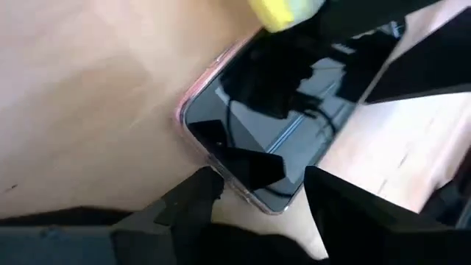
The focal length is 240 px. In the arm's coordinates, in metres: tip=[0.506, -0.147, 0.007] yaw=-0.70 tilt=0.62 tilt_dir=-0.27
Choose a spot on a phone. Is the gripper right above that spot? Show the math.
Phone: at (283, 118)
Spot straight below the gripper: (259, 174)
Error right in the image ≈ 0.014 m
Error up in the image ≈ 0.025 m
Image right, in the arm's axes = (cos(yaw), sin(yaw)) = (cos(-0.70), sin(-0.70)) = (0.765, -0.644)
Image up, in the arm's axes = (-sin(yaw), cos(yaw)) = (0.644, 0.765)
Move = error right × image right + error up × image up = 0.014 × (0.765, -0.644) + 0.025 × (0.644, 0.765) = (0.027, 0.010) m
Goal = tip + move = (0.506, -0.147) + (0.027, 0.010) = (0.533, -0.137) m
Distance to move = √(0.027² + 0.010²) = 0.029 m
Lined up (within 0.02 m)? 0.029 ≥ 0.02, so no
